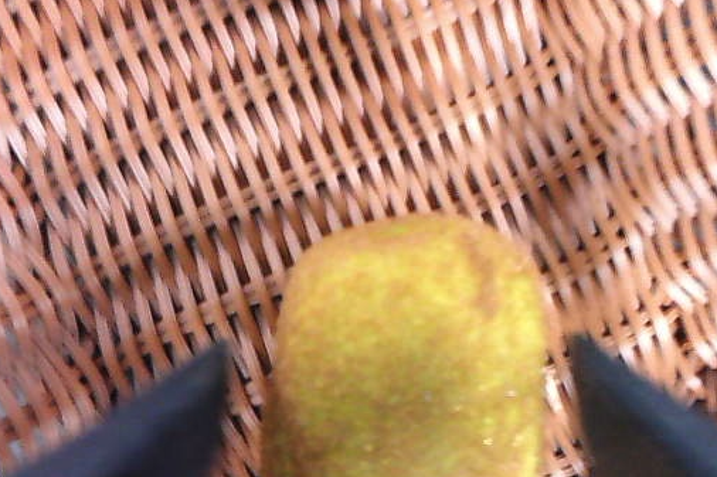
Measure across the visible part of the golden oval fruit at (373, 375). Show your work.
Real size ≈ 4.5 cm
Edge pixels: (274, 375), (544, 375)
Size in pixels = 544 - 274 = 270 px
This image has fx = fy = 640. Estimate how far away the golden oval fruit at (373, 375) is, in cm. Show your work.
Distance from the camera = focal length · real size / size in pixels = 640 · 4.5 / 270 = 10.7 cm
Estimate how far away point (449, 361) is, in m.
0.10
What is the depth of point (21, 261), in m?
0.14
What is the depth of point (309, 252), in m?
0.11
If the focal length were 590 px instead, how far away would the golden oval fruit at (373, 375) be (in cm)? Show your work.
Distance from the camera = focal length · real size / size in pixels = 590 · 4.5 / 270 = 9.8 cm
